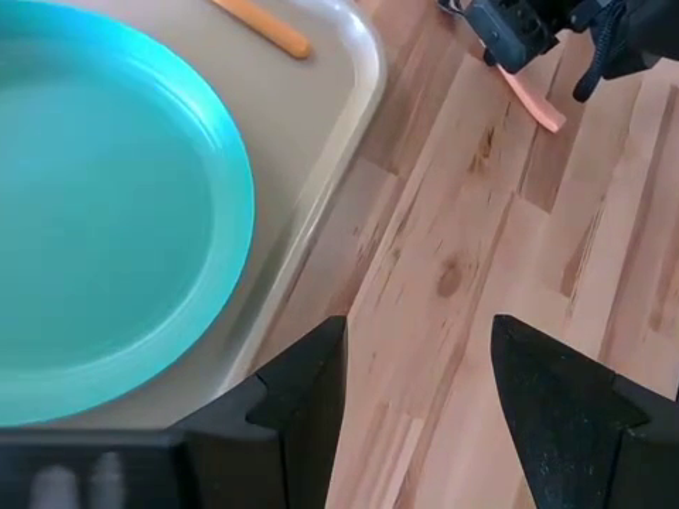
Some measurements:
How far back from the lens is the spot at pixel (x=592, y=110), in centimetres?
approx. 43.6 centimetres

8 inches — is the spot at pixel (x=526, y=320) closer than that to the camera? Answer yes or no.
no

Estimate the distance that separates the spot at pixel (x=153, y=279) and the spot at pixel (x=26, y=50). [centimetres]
approx. 16.7 centimetres

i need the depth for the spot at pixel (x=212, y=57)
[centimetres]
approx. 35.4 centimetres

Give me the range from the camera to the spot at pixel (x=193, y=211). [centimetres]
approx. 32.4 centimetres

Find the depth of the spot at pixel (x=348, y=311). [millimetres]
approx. 345 millimetres

